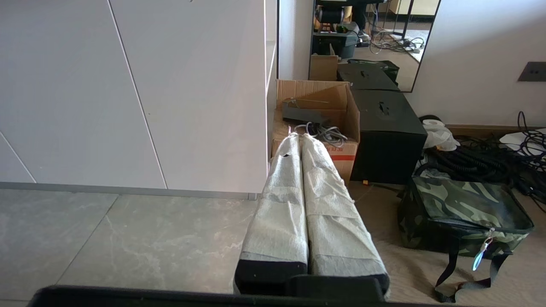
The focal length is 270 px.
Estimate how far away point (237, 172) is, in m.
0.904
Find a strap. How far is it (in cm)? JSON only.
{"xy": [484, 284], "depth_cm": 79.7}
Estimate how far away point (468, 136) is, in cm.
145.5
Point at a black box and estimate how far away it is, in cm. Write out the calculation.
Location: (393, 133)
Endpoints: (361, 136), (426, 137)
Size in pixels = sqrt((426 - 361)^2 + (137 - 136)^2) = 65 px
True size ≈ 23.4 cm
Depth = focal length * true size / size in pixels = 270 * 23.4 / 65 = 97.2 cm
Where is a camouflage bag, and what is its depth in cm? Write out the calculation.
Location: (463, 218)
Endpoints: (424, 249), (513, 194)
Size in pixels = sqrt((513 - 424)^2 + (249 - 194)^2) = 105 px
True size ≈ 33.2 cm
Depth = focal length * true size / size in pixels = 270 * 33.2 / 105 = 85.4 cm
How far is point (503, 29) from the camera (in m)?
1.147
